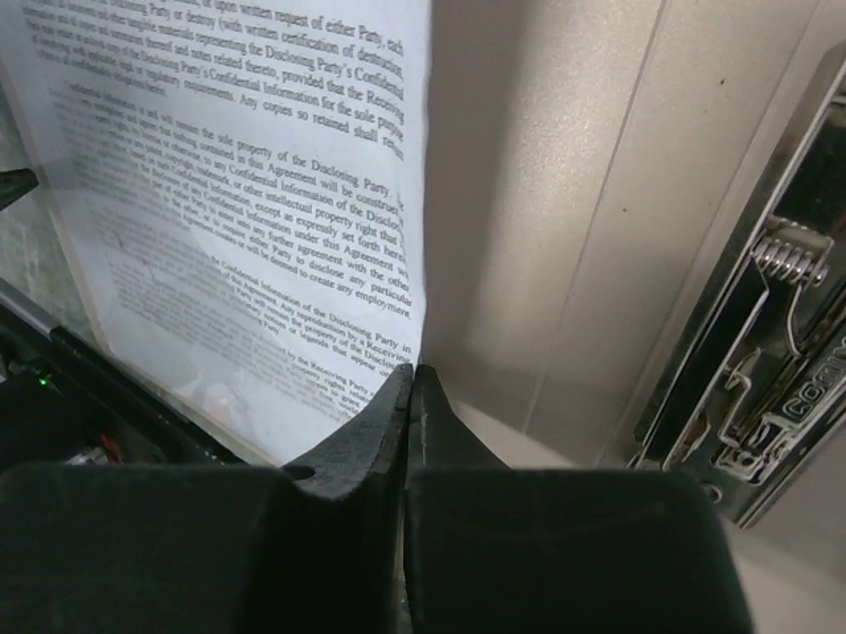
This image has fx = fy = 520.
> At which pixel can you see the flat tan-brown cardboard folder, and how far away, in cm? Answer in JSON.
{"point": [569, 198], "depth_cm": 10.5}
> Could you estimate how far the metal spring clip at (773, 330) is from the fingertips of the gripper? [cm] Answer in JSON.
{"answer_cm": 8.9}
